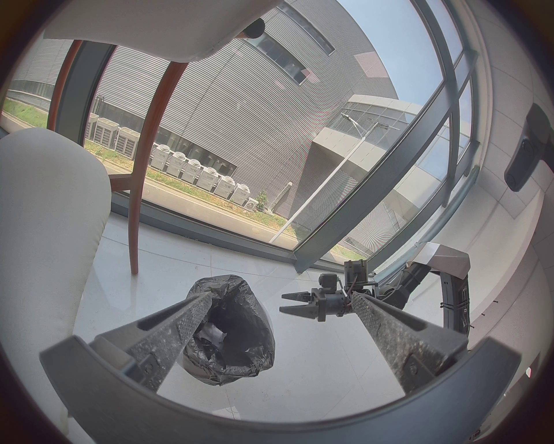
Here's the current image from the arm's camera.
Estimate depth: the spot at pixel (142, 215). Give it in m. Roughly 0.525m from the viewpoint.
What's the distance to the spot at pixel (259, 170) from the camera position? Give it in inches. 26.3in.
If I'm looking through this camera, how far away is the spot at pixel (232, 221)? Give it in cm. About 80.9cm.
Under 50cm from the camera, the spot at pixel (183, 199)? no
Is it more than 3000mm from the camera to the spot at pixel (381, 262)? no
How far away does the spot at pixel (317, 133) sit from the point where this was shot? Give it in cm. Around 62.6cm.
